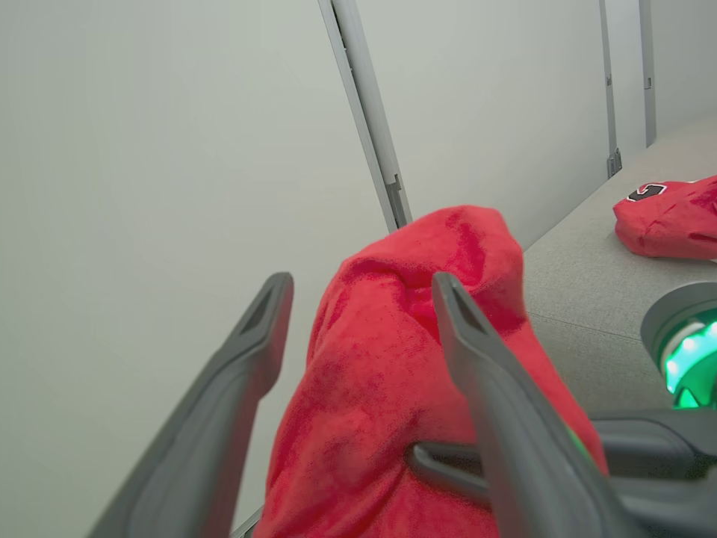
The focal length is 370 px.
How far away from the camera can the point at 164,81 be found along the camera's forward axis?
479 mm

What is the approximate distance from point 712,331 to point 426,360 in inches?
3.37

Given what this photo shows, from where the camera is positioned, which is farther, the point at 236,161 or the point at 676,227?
the point at 236,161

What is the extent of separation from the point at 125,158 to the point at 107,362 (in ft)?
0.889

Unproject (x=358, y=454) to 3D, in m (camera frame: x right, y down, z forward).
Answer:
(0.000, 0.045, 0.089)

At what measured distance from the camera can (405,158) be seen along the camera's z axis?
75.3cm

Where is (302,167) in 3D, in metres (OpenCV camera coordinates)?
(-0.096, -0.175, 0.618)

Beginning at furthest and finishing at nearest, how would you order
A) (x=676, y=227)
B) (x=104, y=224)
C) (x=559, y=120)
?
(x=559, y=120) > (x=104, y=224) > (x=676, y=227)

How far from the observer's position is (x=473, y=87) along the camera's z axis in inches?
32.88

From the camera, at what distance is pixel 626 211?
47.5cm

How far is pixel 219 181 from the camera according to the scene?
1.780 feet

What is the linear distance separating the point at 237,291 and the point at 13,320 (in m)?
0.269

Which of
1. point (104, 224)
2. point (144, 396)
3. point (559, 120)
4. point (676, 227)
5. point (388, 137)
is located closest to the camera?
point (676, 227)

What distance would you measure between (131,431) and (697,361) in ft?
2.066

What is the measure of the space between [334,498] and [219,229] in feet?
1.703

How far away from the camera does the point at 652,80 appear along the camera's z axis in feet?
3.856

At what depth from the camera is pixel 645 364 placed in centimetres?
37.2

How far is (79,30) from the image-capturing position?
41.7cm

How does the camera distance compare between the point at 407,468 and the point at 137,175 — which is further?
the point at 137,175

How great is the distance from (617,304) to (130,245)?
62.2 cm

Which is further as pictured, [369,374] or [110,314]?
[110,314]

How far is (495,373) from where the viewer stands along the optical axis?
69 mm

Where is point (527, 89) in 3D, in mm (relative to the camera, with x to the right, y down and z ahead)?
(469, -499, 964)
